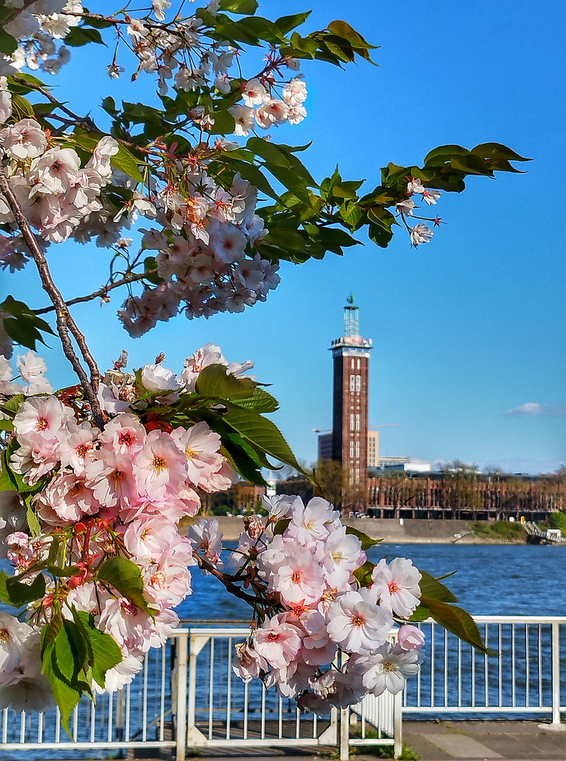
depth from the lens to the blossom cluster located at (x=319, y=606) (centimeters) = 100.1
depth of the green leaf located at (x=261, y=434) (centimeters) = 100.2
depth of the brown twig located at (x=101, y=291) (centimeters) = 132.3
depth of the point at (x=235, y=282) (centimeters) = 128.0
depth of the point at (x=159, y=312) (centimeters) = 137.4
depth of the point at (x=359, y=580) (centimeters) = 101.6
